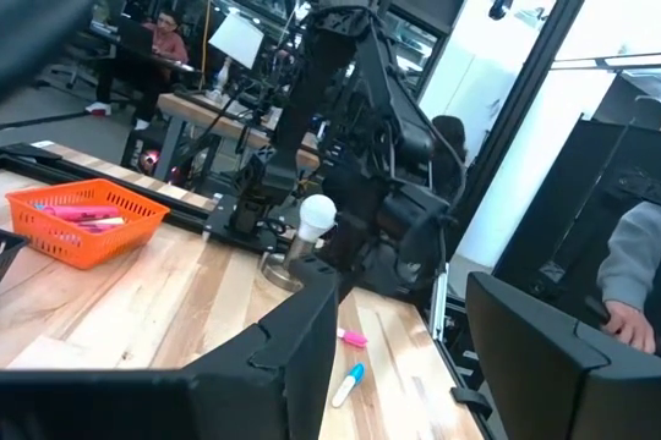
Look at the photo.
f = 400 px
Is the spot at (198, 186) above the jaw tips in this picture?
Yes.
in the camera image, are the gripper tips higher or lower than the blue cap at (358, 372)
The gripper tips are higher in the camera image.
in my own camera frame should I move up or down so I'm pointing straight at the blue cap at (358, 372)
Down, as the camera sees it.
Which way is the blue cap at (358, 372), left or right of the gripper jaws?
Left!
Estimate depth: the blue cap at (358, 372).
Estimated at 49.7 cm.
